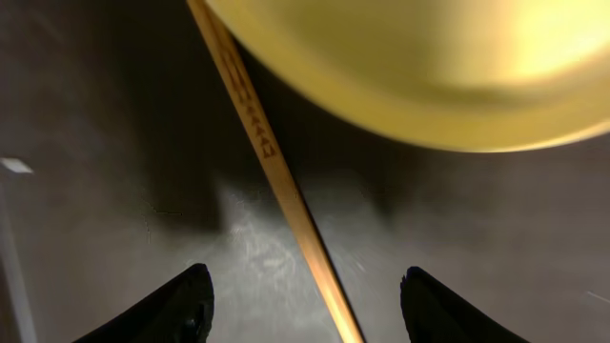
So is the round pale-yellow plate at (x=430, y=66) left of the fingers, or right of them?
Right.
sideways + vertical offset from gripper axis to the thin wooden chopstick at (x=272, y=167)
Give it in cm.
Left: 1.0 cm, up: 3.0 cm.
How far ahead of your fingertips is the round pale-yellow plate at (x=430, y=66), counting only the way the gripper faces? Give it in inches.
1.1 in.
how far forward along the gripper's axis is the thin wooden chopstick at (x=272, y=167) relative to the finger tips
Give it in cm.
1.8 cm.
